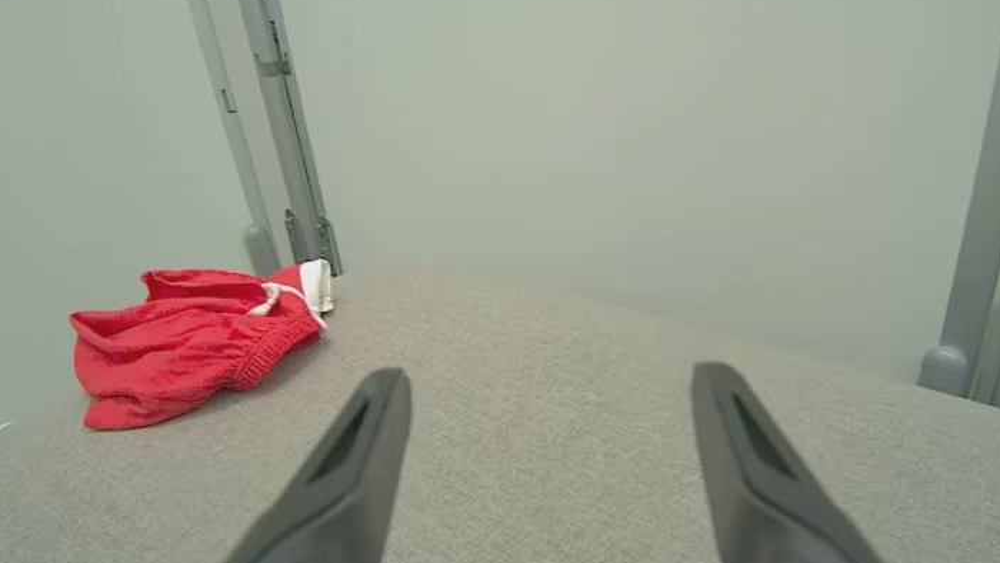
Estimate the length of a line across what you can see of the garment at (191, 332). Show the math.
Physical size ≈ 16.9 cm
Endpoints: (77, 377), (305, 289)
Apparent size = √((305 - 77)² + (377 - 289)²) = 244 px
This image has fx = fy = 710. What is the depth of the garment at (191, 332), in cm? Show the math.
Distance = focal length · physical size / apparent size = 710 · 16.9 / 244 = 49.2 cm
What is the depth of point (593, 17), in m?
0.779
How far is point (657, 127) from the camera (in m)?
0.784
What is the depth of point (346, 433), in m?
0.096
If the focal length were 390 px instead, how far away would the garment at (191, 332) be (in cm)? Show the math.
Distance = focal length · physical size / apparent size = 390 · 16.9 / 244 = 27.0 cm
